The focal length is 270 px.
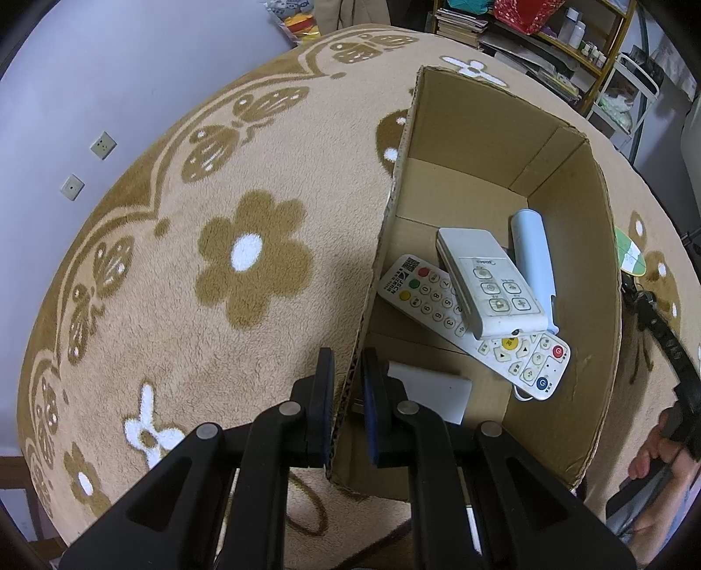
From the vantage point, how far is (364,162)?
0.237 meters

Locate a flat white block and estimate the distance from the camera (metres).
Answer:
(432, 390), 0.162 metres

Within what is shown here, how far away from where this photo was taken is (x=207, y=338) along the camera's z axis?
202mm

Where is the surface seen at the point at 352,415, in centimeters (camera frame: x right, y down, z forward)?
(0.4, 9.0, 17.4)

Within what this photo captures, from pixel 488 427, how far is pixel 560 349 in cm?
10.8

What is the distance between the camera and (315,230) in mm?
221

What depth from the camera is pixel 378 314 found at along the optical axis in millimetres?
198

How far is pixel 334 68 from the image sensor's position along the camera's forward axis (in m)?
0.300

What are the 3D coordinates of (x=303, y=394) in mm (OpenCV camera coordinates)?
(-15, 38, 90)

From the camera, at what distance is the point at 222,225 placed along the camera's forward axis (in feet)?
0.755

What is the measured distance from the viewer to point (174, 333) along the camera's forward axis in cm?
20.4

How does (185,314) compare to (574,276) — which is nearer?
(574,276)

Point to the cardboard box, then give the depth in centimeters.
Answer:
(495, 145), 17.6 centimeters

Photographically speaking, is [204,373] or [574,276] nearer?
[574,276]

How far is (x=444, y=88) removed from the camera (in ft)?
0.466

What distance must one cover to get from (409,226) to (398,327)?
8.3 centimetres

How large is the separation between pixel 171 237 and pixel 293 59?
357 mm

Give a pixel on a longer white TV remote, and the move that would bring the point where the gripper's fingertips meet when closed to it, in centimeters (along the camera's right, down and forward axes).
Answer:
(522, 351), offset (10.7, 0.5, 0.6)

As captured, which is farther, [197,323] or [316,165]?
[316,165]

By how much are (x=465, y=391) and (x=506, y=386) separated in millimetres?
55

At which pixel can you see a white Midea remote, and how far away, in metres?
(493, 285), 0.149 metres
